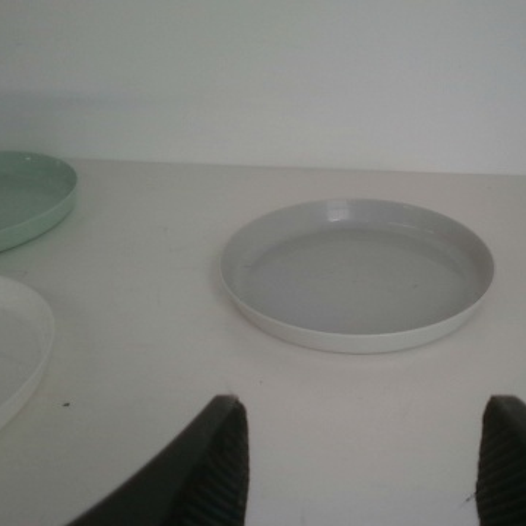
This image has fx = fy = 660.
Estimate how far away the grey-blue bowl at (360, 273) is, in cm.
44.1
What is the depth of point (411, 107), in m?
0.609
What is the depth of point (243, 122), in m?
0.634
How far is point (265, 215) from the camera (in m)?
0.510
